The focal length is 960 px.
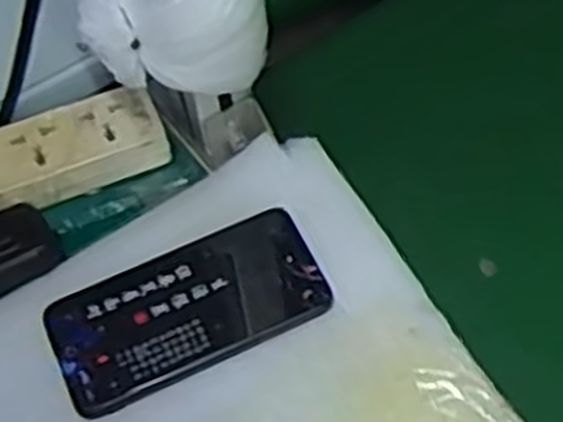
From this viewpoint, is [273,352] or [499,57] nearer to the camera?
[273,352]

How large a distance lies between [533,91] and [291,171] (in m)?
0.24

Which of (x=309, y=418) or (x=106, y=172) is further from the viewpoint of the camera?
(x=106, y=172)

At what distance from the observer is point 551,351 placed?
31.06 inches

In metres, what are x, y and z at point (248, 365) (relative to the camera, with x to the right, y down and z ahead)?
(-0.019, 0.087, 0.544)

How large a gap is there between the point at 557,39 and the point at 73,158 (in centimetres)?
36.7

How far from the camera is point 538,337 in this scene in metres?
0.79

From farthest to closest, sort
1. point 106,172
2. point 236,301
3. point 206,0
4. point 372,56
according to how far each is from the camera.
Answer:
1. point 372,56
2. point 106,172
3. point 236,301
4. point 206,0

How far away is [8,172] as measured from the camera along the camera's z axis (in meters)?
0.60

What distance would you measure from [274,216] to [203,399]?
0.392 ft

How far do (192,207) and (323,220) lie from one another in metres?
0.08

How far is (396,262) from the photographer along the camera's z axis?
1.878ft

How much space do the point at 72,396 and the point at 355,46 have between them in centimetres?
33.2

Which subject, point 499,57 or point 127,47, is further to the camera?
point 499,57

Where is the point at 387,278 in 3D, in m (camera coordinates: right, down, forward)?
(0.063, 0.040, 0.569)

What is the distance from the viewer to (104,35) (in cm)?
52.8

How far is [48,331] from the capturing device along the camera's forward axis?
557 mm

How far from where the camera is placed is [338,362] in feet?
1.78

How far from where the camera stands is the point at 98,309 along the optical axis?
56.1 cm

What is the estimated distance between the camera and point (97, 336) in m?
0.55

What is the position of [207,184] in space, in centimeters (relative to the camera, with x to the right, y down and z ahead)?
(-4.6, -1.7, 60.9)

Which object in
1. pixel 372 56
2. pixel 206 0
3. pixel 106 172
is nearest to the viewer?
pixel 206 0

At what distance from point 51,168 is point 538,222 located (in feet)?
1.29
